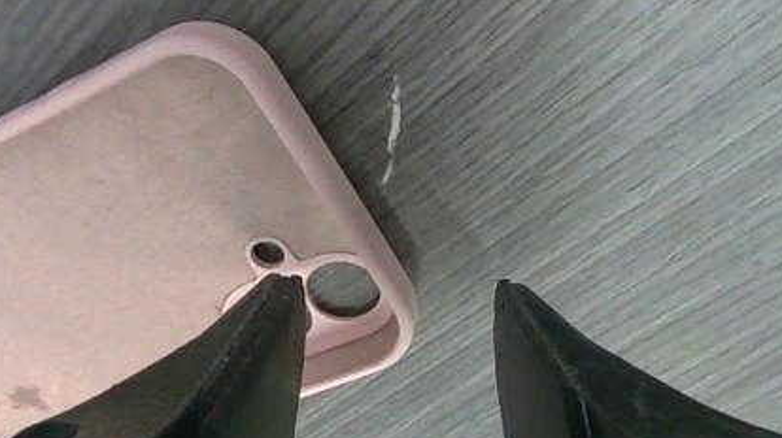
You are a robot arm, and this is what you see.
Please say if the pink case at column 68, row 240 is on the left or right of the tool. Pretty sure it's left.
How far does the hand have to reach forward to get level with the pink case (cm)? Looks like 1.2 centimetres.
